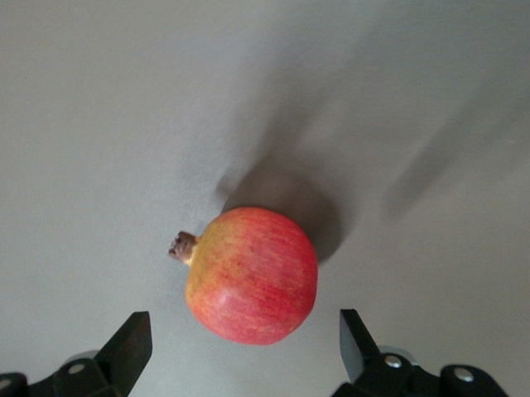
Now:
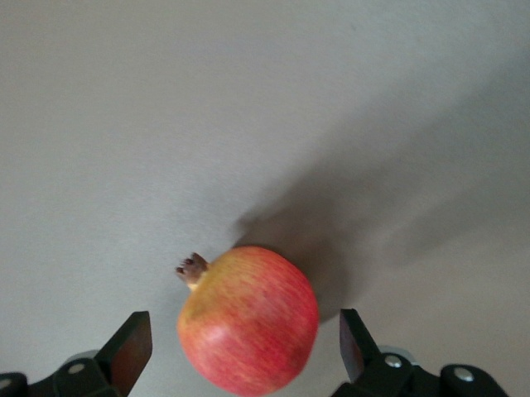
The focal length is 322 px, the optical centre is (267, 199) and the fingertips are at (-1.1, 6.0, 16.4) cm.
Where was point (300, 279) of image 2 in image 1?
[285, 225]
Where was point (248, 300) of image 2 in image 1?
[237, 259]
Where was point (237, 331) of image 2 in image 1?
[234, 290]
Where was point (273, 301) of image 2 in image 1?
[261, 253]
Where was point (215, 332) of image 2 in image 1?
[216, 296]
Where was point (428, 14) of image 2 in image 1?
out of view
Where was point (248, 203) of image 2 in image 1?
[220, 168]
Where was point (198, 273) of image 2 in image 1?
[189, 248]
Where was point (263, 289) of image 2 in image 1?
[249, 245]
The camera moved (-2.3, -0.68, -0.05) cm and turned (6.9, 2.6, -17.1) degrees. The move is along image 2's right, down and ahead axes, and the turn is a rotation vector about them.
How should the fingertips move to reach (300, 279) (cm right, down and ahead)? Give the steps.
In image 1: (285, 225)
Lens distortion: small
Corrected for the turn = (285, 225) rotated by (-6.9, -2.6, 17.1) degrees = (256, 266)
Shift in x = 256 - 300 = -44 px
Pixels from centre = 256 - 267 = -11 px
Depth = (focal length · move right - pixels from centre · move ahead) / shift = (322 · (-2.3) - (-11) · (-0.05)) / (-44) = (-740.6 - 0.55) / (-44) = -741.15 / (-44) = 16.8 cm
Right of the camera = (x - centre x) · depth / focal length = (300 - 267) · 16.8 / 322 = 1.7 cm
Down from the camera = (y - centre y) · depth / focal length = (279 - 199) · 16.8 / 322 = 4.2 cm
From the fingertips = (right, down, depth) - fingertips = (1.7, 4.2, 16.8) - (-1.1, 6.0, 16.4) = (2.8, -1.8, 0.4) cm
Between the fingers? maybe
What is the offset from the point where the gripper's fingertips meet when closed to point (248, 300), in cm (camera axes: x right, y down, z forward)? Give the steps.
In image 1: (237, 259)
Lens distortion: small
Corrected for the turn = (237, 259) rotated by (-6.9, -2.6, 17.1) degrees = (199, 286)
Shift in x = 199 - 248 = -49 px
Pixels from centre = 199 - 267 = -68 px
Depth = (focal length · move right - pixels from centre · move ahead) / shift = (322 · (-2.3) - (-68) · (-0.05)) / (-49) = (-740.6 - 3.4) / (-49) = -744 / (-49) = 15.2 cm
Right of the camera = (x - centre x) · depth / focal length = (248 - 267) · 15.2 / 322 = -0.9 cm
Down from the camera = (y - centre y) · depth / focal length = (300 - 199) · 15.2 / 322 = 4.8 cm
From the fingertips = (right, down, depth) - fingertips = (-0.9, 4.8, 15.2) - (-1.1, 6.0, 16.4) = (0.2, -1.2, -1.2) cm
Between the fingers? maybe
